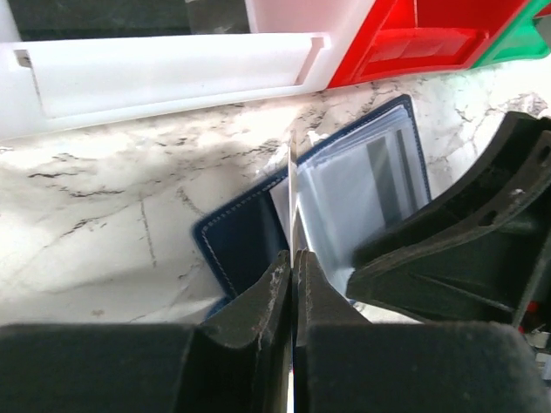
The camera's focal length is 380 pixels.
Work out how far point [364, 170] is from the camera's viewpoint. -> about 219 mm
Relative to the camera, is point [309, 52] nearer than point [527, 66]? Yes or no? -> yes
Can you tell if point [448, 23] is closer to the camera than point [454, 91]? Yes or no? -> yes
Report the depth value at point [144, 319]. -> about 165 mm
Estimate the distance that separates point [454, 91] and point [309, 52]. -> about 179 mm
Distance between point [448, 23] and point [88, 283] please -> about 233 mm
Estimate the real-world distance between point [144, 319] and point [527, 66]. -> about 384 mm
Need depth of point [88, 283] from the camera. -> about 152 mm
